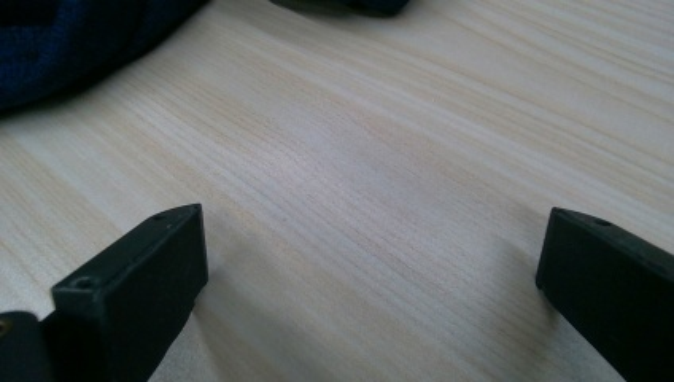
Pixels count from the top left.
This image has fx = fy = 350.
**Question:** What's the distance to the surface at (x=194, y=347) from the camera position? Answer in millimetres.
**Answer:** Around 93 mm

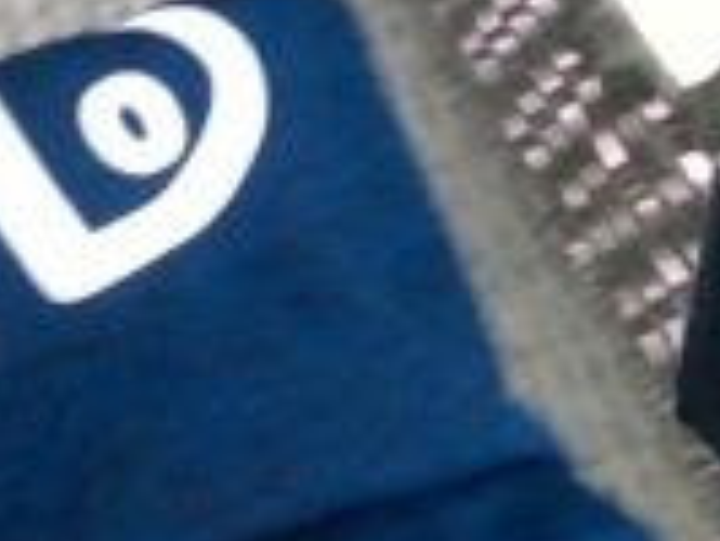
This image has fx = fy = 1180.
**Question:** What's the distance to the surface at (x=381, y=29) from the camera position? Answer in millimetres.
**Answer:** Around 309 mm

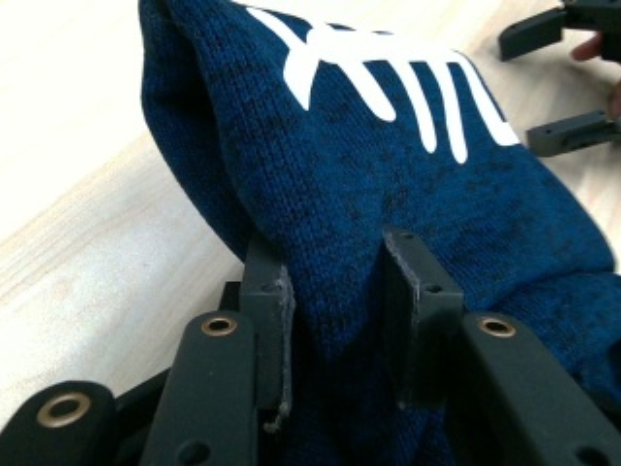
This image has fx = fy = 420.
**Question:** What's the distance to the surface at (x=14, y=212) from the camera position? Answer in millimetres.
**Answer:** Around 171 mm

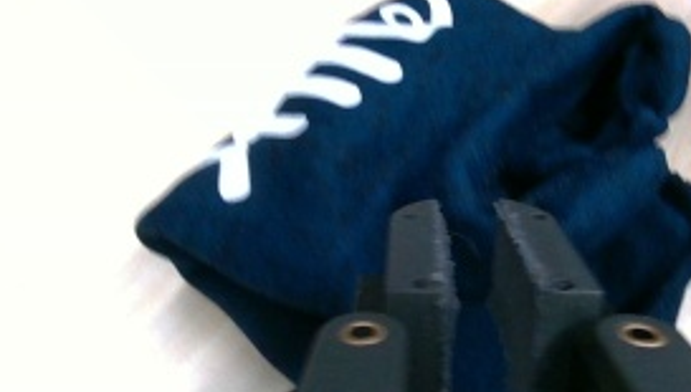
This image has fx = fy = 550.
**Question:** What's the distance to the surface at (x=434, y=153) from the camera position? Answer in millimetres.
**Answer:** Around 220 mm

